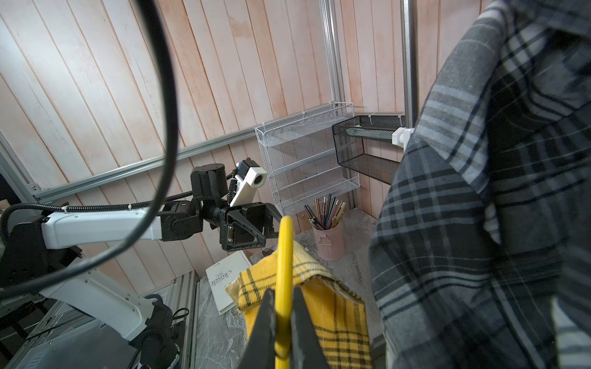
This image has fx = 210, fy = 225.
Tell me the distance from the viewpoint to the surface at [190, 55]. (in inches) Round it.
~26 inches
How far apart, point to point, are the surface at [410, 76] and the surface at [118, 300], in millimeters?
~662 millimeters
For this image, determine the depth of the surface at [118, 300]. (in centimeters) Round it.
~43 centimeters
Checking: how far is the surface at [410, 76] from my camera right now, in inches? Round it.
~12 inches
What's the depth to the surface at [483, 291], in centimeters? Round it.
~14 centimeters
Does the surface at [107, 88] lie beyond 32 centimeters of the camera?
yes
